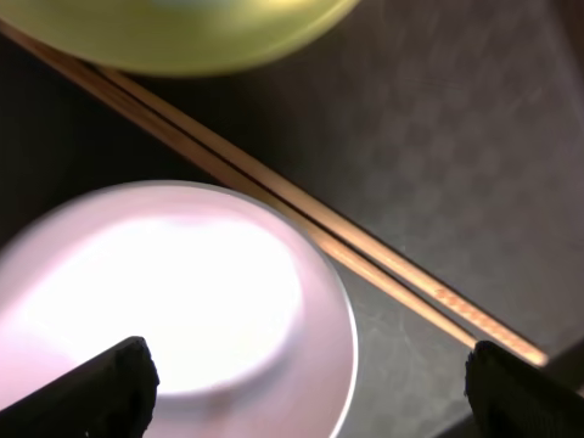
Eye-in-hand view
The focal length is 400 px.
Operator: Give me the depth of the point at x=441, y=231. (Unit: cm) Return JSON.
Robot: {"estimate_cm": 18.4}
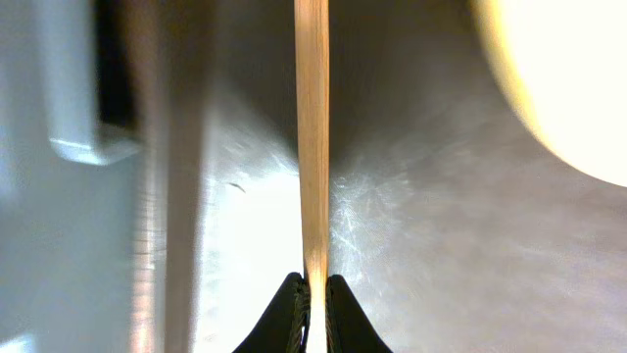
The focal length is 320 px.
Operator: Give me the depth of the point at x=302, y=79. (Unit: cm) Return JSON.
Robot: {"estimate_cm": 10.6}
